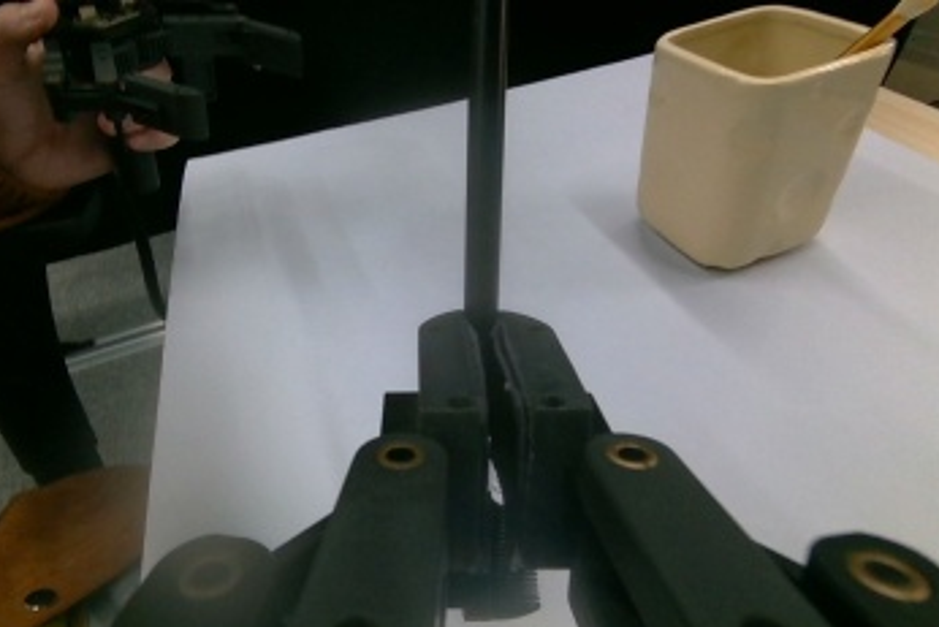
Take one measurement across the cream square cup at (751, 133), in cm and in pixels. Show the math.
Real span ≈ 10.4 cm
Edge pixels: (649, 92), (846, 171)
Span in the image = sqrt((846 - 649)^2 + (171 - 92)^2) = 212 px
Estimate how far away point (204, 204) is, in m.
0.468
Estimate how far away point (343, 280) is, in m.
0.368
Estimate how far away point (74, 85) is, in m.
0.274
